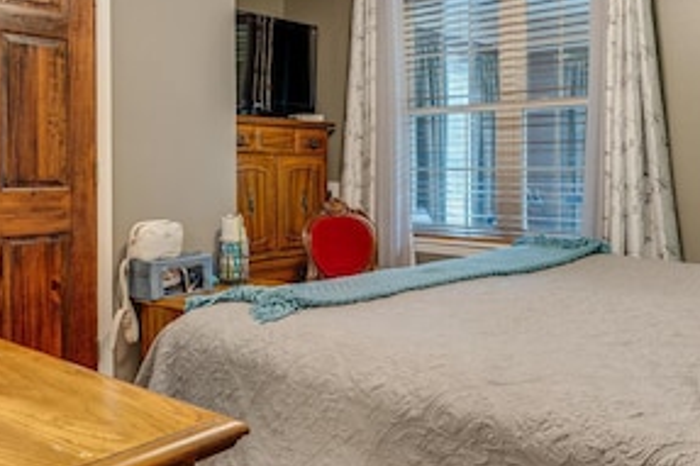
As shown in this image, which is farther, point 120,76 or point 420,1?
point 420,1

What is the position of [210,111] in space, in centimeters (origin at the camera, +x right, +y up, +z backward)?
(-68, 61, -340)

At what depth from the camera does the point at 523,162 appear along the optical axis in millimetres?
3719

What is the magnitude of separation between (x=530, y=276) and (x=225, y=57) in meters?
1.92

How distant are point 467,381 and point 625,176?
2.21 m

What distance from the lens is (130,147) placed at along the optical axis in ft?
10.2

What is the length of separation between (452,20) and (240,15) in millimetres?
1219

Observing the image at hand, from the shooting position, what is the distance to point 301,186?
4250 millimetres

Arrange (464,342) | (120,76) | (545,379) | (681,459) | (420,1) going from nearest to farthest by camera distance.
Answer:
(681,459), (545,379), (464,342), (120,76), (420,1)

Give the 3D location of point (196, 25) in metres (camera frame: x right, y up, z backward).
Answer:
(-0.73, 1.01, -3.29)

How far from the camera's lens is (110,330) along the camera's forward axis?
3.10 meters

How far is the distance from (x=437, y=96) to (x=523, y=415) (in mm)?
3078

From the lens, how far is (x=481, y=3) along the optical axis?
3.78m

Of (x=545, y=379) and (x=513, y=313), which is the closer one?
(x=545, y=379)

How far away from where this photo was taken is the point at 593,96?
129 inches

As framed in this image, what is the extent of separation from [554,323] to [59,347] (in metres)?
2.09

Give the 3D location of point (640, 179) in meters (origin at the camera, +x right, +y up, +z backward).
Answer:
(1.37, 0.26, -3.15)

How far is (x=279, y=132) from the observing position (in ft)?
13.4

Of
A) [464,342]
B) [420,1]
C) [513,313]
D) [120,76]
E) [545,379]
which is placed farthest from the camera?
[420,1]

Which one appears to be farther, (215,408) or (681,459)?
(215,408)

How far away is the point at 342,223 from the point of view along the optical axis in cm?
336

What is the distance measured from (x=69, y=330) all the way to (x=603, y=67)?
268cm

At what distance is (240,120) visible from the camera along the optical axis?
12.5ft
